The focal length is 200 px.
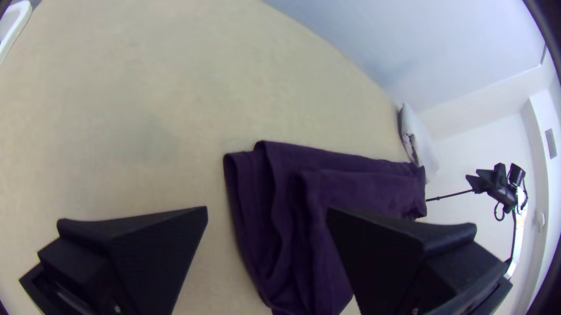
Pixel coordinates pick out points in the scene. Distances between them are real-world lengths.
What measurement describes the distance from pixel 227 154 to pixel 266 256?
0.096 meters

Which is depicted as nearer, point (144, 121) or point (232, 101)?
point (144, 121)

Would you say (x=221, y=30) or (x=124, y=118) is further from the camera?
(x=221, y=30)

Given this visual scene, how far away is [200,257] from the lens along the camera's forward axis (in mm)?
136

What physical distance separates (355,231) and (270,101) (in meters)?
0.177

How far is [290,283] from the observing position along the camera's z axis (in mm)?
169

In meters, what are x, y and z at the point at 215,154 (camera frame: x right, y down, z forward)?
(-0.043, -0.005, 0.166)

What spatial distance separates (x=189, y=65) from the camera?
0.168 metres

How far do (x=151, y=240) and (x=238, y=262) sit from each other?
115mm

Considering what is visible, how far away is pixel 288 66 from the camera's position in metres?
0.262

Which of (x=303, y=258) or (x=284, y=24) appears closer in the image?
(x=303, y=258)

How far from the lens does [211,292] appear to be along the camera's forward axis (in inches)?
5.19

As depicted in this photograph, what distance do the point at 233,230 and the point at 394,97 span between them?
3.275 feet

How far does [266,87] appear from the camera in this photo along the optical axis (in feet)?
0.729

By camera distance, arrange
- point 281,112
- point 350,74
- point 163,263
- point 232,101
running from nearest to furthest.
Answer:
point 163,263, point 232,101, point 281,112, point 350,74

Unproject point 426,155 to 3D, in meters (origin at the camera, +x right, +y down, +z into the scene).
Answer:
(0.585, -0.022, 0.568)

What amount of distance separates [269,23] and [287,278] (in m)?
0.345

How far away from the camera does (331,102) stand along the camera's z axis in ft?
1.009

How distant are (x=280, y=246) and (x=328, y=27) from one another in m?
0.564

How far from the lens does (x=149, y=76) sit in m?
0.142

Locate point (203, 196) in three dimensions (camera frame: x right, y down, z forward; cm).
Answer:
(-4.9, 2.8, 15.1)

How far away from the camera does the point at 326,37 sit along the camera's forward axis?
49.8cm

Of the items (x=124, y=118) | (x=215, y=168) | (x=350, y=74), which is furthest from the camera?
(x=350, y=74)
